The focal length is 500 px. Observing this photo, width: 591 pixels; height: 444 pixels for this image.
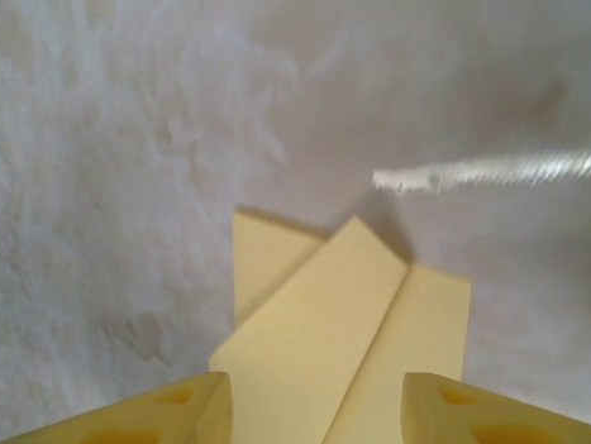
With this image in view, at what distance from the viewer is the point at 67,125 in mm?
281

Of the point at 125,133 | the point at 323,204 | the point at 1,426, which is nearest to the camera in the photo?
the point at 323,204

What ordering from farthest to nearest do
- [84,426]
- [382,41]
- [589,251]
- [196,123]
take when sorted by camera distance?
[196,123] > [382,41] > [589,251] > [84,426]

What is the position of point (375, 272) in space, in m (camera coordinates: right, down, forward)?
(0.023, 0.014, 0.143)

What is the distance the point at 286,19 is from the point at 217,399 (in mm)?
113

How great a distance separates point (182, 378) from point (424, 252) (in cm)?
15.3

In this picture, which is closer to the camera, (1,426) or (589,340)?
(589,340)

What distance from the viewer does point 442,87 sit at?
0.12 metres

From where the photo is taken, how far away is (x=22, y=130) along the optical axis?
0.34 metres

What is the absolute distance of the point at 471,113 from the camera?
0.11 metres

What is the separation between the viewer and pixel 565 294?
0.348 feet

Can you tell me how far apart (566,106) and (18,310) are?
437 millimetres

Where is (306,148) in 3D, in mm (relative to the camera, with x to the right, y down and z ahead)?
(4, -23, 153)

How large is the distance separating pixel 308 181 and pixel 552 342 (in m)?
0.08

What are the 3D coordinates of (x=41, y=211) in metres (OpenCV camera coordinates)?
(-0.170, -0.007, 0.337)

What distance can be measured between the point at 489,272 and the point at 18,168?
343 mm

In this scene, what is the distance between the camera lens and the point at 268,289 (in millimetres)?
179

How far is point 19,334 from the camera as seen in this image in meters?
0.43

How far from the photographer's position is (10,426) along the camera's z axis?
0.51 m

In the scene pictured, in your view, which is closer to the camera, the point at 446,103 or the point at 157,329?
the point at 446,103

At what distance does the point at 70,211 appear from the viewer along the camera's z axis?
0.983 feet

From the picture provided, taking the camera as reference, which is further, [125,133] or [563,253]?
[125,133]
